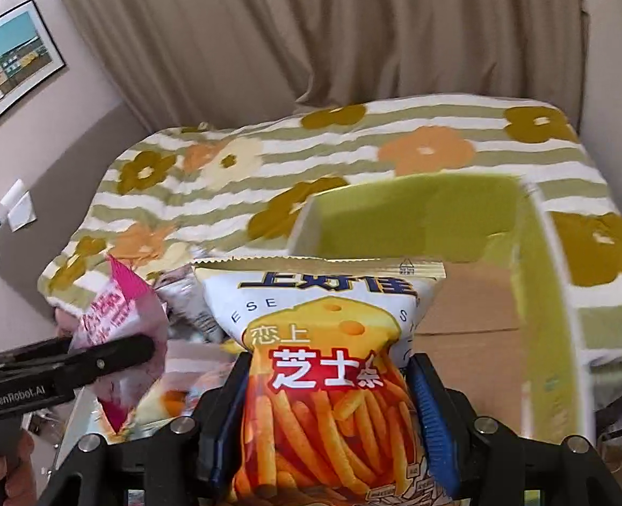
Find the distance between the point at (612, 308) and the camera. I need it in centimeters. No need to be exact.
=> Roughly 36 cm
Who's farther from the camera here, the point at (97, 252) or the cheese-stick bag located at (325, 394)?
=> The point at (97, 252)
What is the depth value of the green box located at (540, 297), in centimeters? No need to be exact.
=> Roughly 24 cm
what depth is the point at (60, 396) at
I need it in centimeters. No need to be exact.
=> Roughly 11 cm
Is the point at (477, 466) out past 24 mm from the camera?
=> Yes
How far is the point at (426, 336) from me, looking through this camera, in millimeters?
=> Roughly 340 mm
